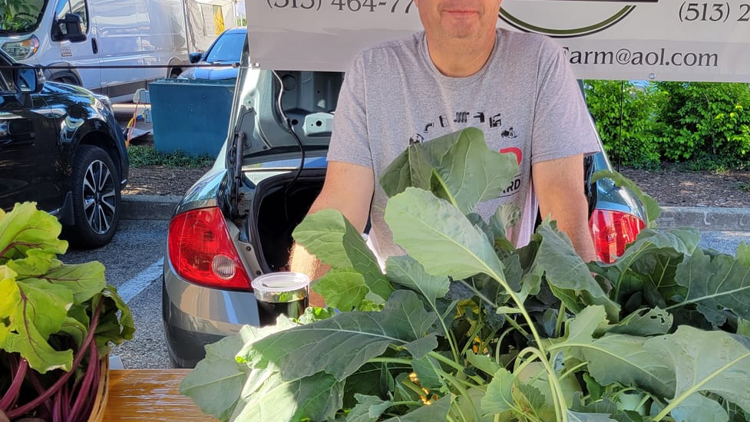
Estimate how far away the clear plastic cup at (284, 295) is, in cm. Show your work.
Opposite edges: (252, 290), (309, 290)
True size ≈ 13.4 cm
Apparent size = 309 - 252 = 57 px
Focal length ≈ 670 px
Depth = focal length · true size / apparent size = 670 · 13.4 / 57 = 157.5 cm
